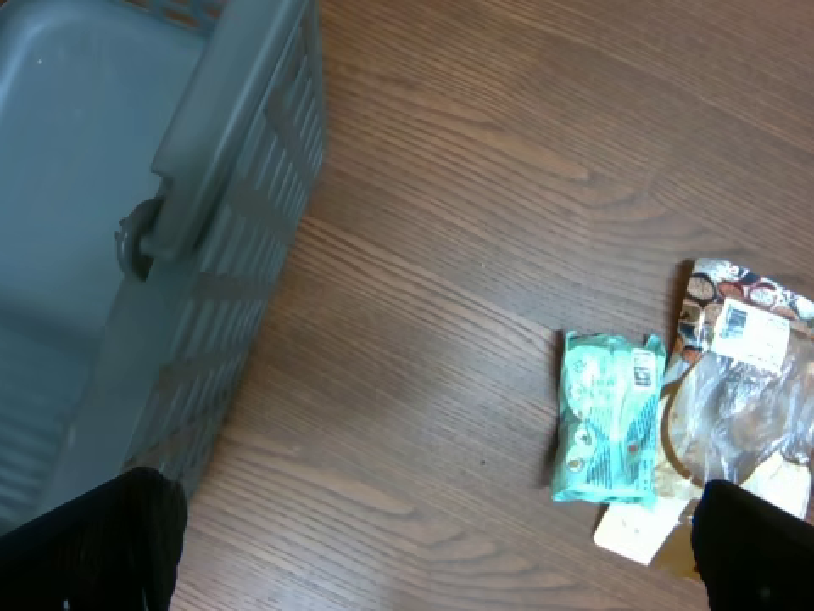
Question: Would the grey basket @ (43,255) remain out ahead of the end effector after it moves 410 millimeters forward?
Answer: nope

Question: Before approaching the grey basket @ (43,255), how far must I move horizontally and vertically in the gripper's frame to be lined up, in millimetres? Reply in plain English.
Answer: Shift 267 millimeters left and 61 millimeters down.

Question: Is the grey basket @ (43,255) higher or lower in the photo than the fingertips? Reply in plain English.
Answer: In the photo, the grey basket @ (43,255) appears higher than the fingertips.

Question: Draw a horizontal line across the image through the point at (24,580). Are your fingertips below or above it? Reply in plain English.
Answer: In the image, the fingertips are above the point at (24,580).

